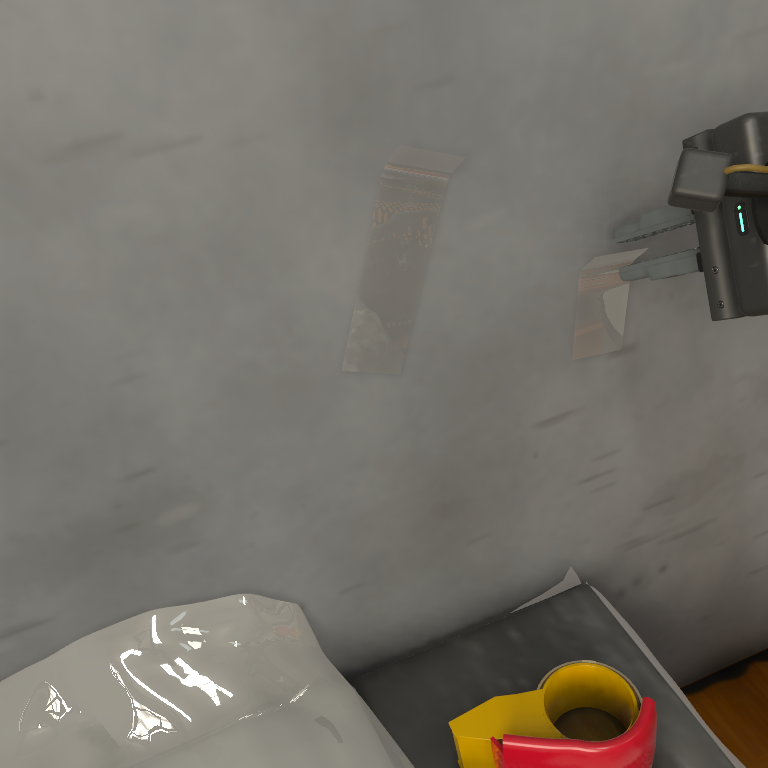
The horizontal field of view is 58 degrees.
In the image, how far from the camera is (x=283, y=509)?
1.796 ft

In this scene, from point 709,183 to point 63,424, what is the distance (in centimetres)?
40.8

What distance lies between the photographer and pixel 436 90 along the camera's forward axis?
438mm

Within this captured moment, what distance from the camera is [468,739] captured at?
0.525 m

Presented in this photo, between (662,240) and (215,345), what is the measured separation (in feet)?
1.146

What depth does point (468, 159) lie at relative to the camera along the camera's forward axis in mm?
465

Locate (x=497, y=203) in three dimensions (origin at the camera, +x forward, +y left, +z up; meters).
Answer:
(0.486, -0.079, 0.126)

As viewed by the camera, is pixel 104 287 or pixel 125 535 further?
pixel 125 535

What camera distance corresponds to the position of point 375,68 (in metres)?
0.420

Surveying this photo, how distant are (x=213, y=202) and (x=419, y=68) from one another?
0.495ft

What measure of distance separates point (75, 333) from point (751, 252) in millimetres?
404

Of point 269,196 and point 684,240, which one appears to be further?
point 684,240

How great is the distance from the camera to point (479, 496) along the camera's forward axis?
23.87 inches

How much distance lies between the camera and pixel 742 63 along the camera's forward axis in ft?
1.625

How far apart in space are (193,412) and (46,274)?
130 millimetres

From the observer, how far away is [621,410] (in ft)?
2.009

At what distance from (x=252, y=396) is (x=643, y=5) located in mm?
368

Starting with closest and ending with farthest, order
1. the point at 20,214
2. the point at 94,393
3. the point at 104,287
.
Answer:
1. the point at 20,214
2. the point at 104,287
3. the point at 94,393

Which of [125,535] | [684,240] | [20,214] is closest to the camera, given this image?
[20,214]

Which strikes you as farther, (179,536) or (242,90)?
(179,536)

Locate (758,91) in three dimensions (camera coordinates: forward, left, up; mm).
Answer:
(510, -274, 214)

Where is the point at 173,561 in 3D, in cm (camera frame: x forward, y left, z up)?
(53.7, 16.2, -13.7)

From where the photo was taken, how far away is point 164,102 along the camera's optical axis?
1.292 ft
